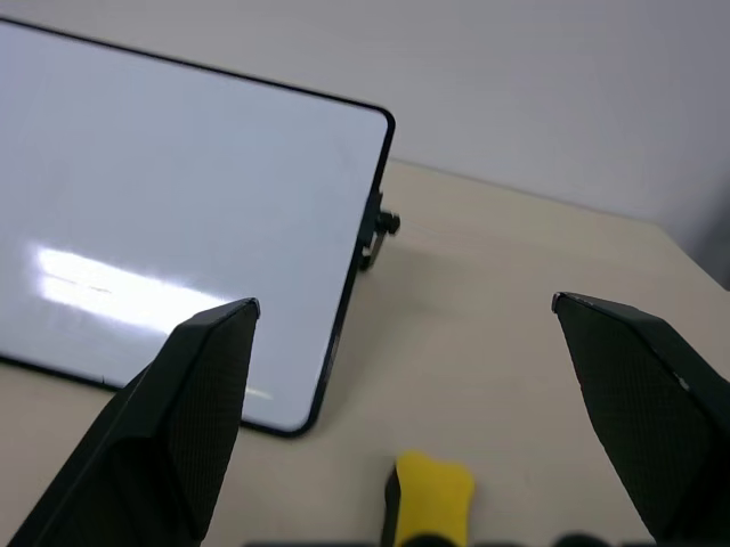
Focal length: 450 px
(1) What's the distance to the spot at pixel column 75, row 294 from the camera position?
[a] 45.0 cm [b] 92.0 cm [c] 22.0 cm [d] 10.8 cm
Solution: c
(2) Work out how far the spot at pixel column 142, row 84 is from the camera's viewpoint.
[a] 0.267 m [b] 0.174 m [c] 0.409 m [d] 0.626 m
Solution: a
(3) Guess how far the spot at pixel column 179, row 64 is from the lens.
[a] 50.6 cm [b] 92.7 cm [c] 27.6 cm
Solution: c
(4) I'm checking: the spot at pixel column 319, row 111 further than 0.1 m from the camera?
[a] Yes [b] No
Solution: a
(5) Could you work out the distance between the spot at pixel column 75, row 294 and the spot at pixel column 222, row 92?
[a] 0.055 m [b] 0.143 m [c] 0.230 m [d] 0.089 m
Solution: b
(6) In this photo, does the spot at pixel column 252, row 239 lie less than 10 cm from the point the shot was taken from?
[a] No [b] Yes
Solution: a
